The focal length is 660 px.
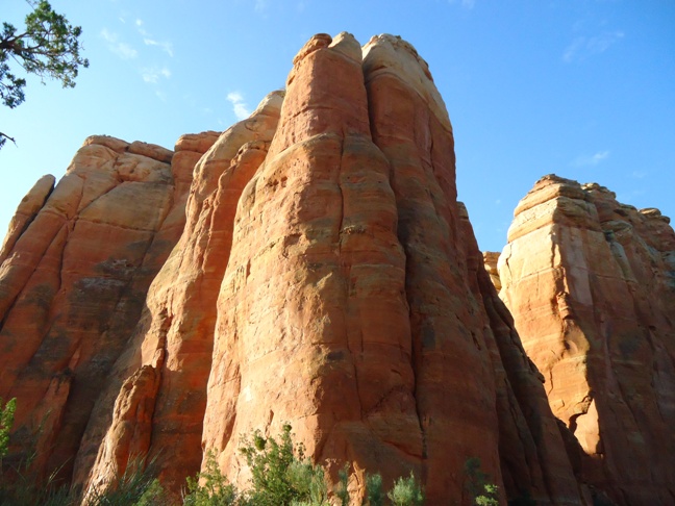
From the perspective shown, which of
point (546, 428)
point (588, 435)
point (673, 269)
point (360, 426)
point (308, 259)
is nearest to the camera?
point (360, 426)

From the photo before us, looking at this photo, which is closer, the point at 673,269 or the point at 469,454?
the point at 469,454

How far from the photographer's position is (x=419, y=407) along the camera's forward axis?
15.3 meters

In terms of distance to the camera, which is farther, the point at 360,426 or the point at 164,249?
the point at 164,249

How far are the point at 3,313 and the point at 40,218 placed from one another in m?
5.85

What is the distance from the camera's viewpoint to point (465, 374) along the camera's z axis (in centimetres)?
1619

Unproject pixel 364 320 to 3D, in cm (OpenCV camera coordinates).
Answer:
(64, 163, 1606)

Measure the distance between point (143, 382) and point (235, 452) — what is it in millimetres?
7129

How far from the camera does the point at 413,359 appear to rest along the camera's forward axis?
16328mm

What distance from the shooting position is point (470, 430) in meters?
15.4

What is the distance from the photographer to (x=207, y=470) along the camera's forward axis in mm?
16656

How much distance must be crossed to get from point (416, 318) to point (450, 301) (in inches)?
50.5

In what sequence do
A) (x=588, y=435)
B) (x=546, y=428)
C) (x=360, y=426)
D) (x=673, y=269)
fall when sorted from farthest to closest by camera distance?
(x=673, y=269) → (x=588, y=435) → (x=546, y=428) → (x=360, y=426)

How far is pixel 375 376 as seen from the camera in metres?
15.2

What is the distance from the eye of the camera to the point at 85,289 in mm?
31125

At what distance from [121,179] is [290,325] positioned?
82.5 ft

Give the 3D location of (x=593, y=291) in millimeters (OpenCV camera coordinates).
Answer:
(12570, 1869, 32531)

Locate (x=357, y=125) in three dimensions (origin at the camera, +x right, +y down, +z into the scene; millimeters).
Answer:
(684, -4299, 22297)

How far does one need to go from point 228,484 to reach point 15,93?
11189mm

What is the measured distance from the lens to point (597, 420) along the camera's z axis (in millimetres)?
27953

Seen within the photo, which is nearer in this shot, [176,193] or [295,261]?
[295,261]

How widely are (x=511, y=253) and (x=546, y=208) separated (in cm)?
306

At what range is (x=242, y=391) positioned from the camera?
1706 cm
